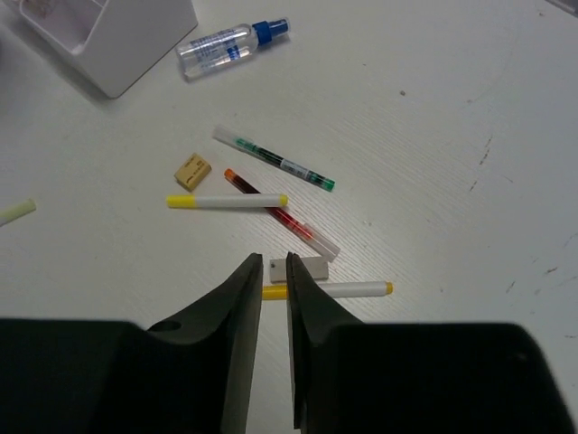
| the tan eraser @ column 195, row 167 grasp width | 3 centimetres. |
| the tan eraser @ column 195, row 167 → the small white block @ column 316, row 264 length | 16 centimetres. |
